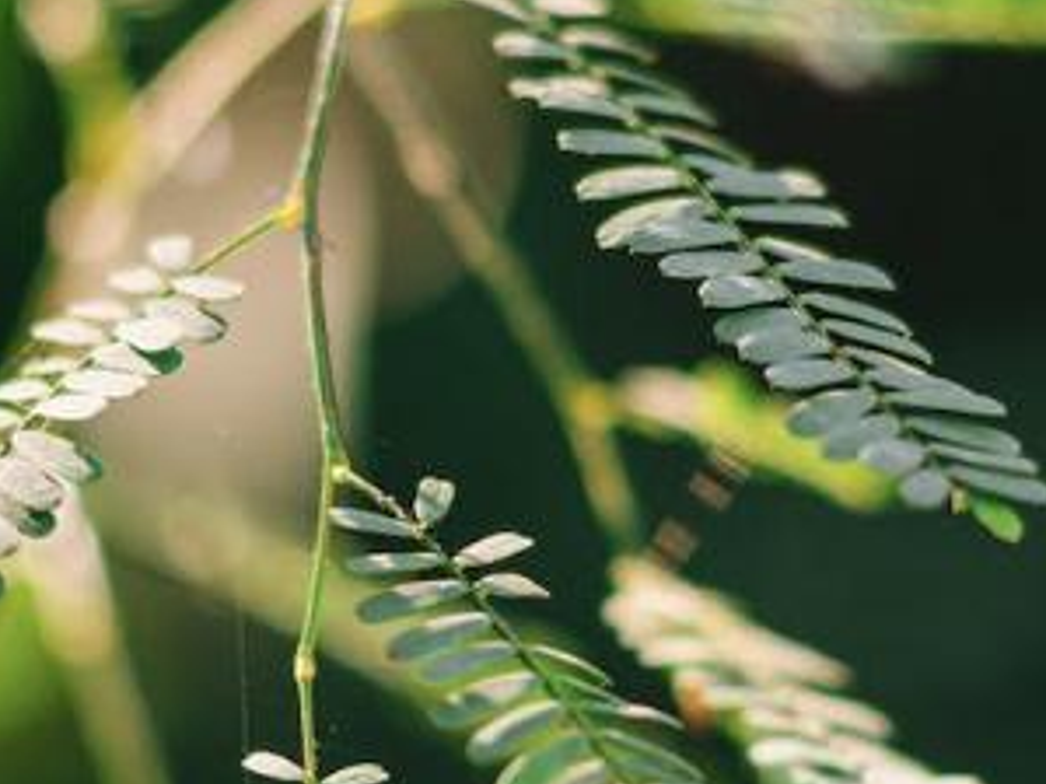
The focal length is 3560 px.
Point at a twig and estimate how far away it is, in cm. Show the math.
Location: (505, 288)
Edges: (369, 43), (641, 540)
Size in the image = sqrt((641 - 369)**2 + (540 - 43)**2) = 567 px
True size ~ 3.7 cm
Distance = focal length * true size / size in the image = 3560 * 3.7 / 567 = 23.2 cm
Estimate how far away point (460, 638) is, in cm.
17.6
